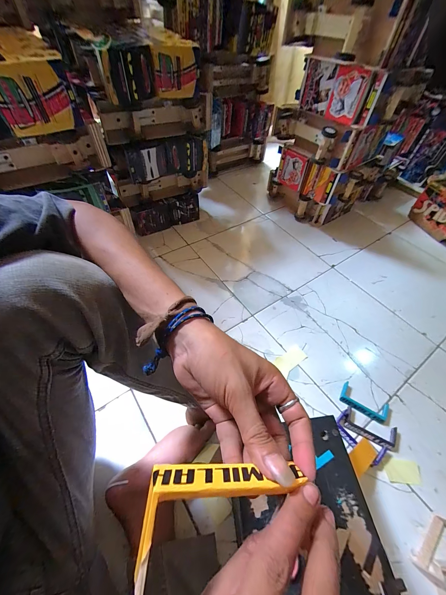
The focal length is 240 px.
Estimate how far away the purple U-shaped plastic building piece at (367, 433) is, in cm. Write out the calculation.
Endpoints: (344, 418), (397, 441)
True size: about 13.6 cm
Apparent size = sqrt((397 - 344)^2 + (441 - 418)^2) = 58 px
Depth = focal length * true size / apparent size = 240 * 13.6 / 58 = 56.3 cm
